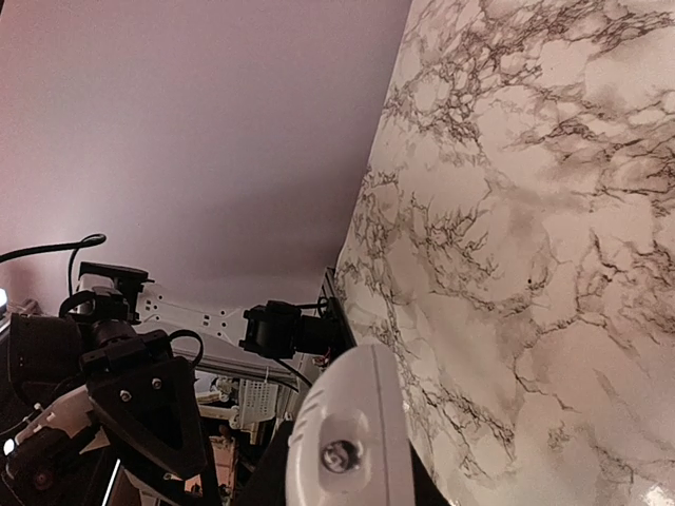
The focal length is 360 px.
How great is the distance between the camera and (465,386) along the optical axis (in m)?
0.249

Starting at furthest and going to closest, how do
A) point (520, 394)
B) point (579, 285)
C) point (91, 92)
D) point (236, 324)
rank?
point (91, 92) → point (236, 324) → point (520, 394) → point (579, 285)

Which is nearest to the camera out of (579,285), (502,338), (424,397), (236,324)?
(579,285)

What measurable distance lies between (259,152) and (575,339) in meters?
0.631

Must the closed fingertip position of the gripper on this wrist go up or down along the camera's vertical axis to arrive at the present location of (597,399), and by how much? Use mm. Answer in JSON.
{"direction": "down", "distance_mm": 23}

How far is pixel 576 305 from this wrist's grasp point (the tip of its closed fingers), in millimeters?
155

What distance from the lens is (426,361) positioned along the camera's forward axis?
315 mm

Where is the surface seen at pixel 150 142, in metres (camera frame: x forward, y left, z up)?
(0.644, 0.357, 0.215)

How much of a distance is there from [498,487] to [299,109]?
664 millimetres

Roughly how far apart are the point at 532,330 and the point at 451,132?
23.4 centimetres

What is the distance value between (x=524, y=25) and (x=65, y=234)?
2.934ft

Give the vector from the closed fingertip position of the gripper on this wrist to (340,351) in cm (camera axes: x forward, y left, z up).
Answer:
(44.6, -1.4, -10.3)

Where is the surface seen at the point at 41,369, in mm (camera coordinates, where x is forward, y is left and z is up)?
(195, 206, -85)

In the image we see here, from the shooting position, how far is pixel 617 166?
15.1cm

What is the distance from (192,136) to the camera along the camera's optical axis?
2.143ft

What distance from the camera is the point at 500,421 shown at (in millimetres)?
202

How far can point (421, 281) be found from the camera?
1.190ft

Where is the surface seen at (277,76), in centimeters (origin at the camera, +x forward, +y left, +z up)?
(64.1, 9.9, 33.4)

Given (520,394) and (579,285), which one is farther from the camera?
(520,394)

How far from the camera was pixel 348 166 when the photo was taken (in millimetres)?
708

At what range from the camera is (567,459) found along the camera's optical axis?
0.463ft

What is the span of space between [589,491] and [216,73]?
0.766 m

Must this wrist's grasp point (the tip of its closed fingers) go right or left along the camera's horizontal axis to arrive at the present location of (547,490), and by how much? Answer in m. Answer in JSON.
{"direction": "right", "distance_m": 0.118}

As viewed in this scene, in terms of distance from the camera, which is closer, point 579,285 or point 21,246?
point 579,285

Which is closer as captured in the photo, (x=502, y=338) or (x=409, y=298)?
(x=502, y=338)

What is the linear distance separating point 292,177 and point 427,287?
0.435 metres

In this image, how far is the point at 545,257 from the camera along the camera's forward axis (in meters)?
0.200
